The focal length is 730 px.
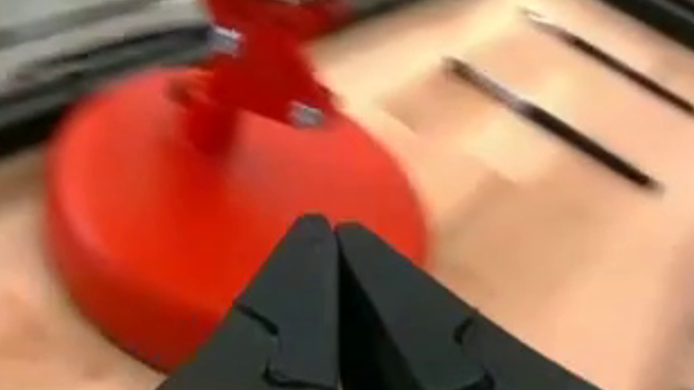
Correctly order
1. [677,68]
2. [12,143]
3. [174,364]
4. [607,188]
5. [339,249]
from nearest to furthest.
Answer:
[339,249], [174,364], [12,143], [607,188], [677,68]

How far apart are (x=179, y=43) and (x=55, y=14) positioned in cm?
161.7

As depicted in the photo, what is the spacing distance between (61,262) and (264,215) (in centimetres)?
7.0

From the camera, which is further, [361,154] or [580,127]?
[580,127]

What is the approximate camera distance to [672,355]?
324 millimetres

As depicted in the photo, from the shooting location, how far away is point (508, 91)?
448 mm

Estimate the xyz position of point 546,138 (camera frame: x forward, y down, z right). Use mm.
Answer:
(423, -33, 111)

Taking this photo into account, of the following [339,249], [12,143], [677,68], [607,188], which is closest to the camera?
[339,249]

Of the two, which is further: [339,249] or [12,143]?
[12,143]

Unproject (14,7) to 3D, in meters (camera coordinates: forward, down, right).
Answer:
(1.724, -0.467, -0.836)

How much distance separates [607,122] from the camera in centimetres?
46.4

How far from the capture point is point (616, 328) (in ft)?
1.060

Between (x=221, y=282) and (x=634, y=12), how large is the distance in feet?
1.695

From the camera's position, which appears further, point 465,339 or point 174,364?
point 174,364

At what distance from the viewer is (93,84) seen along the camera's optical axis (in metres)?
0.290

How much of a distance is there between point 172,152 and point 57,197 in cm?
4.6

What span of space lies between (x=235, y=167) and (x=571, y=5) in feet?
1.390

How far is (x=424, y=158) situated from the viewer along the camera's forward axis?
0.367m

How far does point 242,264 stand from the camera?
237 millimetres

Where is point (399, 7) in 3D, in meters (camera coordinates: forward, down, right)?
(0.483, -0.125, 0.034)

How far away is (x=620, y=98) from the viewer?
0.495 metres

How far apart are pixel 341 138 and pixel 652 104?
0.288 metres

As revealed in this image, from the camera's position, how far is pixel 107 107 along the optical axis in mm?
269
